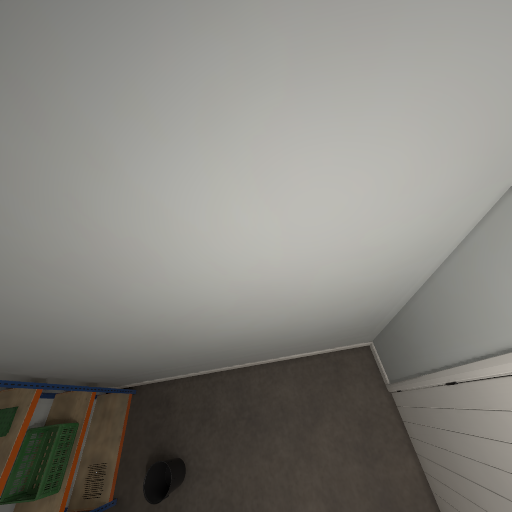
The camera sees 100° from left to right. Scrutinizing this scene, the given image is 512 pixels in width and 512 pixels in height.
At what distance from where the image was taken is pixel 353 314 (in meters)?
1.30

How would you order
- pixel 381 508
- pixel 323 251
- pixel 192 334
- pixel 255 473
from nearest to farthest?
pixel 323 251 < pixel 192 334 < pixel 381 508 < pixel 255 473

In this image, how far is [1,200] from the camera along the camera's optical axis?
43.6 centimetres

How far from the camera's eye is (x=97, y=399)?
2297mm

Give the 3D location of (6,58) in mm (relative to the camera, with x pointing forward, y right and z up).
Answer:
(278, -324, 256)

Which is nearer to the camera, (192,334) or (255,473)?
(192,334)

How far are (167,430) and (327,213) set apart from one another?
257.3cm

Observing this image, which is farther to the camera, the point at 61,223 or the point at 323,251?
the point at 323,251

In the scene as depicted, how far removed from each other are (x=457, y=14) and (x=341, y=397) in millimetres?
2325

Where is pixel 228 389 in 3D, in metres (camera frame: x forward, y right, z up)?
(2.154, -0.276, -1.342)

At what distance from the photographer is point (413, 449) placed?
1.64 metres

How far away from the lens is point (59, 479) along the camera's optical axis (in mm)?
1540

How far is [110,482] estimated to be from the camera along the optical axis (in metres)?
1.87

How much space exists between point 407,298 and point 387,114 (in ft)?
3.66

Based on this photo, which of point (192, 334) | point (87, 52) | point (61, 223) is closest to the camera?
point (87, 52)

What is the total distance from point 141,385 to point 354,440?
7.095ft

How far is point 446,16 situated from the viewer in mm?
296

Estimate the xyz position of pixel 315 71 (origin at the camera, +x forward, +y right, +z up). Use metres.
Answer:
(0.327, 0.091, 0.282)

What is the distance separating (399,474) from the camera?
1586 millimetres

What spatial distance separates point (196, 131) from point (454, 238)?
0.90 meters

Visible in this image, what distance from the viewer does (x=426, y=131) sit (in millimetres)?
425

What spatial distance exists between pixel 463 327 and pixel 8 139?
4.664 ft

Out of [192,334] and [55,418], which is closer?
[192,334]
